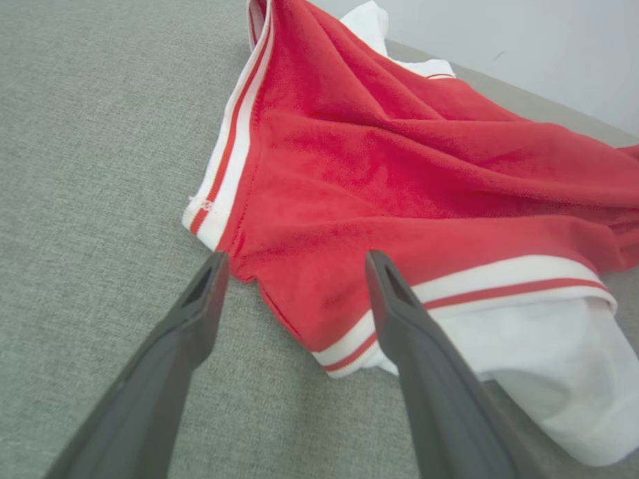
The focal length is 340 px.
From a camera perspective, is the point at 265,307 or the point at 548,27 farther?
the point at 548,27

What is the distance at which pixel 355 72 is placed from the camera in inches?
7.81

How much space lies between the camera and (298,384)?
0.126 meters

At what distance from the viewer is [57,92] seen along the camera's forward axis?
16.5 cm

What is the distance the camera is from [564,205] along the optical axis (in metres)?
0.181

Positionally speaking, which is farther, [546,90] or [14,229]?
[546,90]

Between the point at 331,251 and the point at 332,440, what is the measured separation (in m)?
0.074

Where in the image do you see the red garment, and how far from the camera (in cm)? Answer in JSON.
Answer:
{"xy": [403, 182], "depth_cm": 18.6}

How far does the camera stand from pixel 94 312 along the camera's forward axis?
0.377ft

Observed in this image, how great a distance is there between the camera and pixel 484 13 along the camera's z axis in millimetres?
535

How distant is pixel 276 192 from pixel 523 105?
0.984ft

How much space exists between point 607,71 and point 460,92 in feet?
1.851

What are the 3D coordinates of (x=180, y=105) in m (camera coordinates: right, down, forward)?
(-0.077, -0.075, 0.182)

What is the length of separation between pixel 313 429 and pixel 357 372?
0.090ft

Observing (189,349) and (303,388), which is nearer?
(189,349)

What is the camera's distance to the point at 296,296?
13.5 cm

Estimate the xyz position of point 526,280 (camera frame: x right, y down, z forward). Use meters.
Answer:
(0.081, 0.016, 0.134)

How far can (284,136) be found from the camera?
0.182 m
